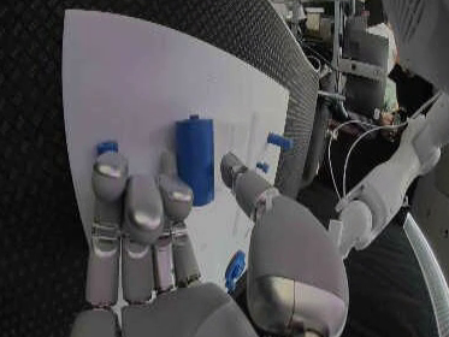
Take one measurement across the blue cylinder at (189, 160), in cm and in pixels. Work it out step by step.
Real size: about 3.0 cm
Endpoints: (177, 160), (213, 160)
Size in the image = 213 - 177 = 36 px
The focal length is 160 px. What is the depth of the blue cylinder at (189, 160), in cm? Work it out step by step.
Depth = focal length * real size / size in the image = 160 * 3.0 / 36 = 13.3 cm
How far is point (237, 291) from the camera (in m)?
0.45
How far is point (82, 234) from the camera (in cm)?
11.1
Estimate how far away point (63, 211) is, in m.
0.10
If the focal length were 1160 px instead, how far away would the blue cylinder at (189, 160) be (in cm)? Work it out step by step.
Depth = focal length * real size / size in the image = 1160 * 3.0 / 36 = 96.7 cm
